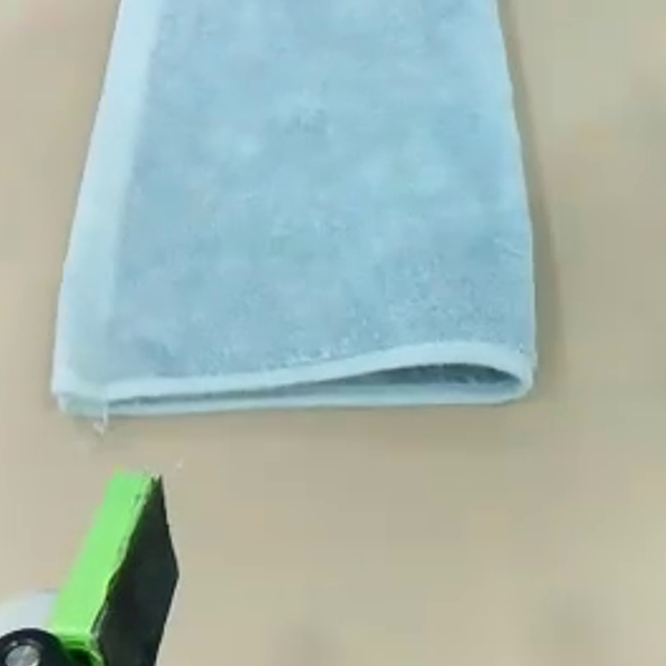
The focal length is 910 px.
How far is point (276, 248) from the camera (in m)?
0.34
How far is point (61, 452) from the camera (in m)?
0.29
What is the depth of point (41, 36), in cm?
41.3
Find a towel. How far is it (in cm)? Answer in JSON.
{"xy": [306, 233], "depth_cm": 34.8}
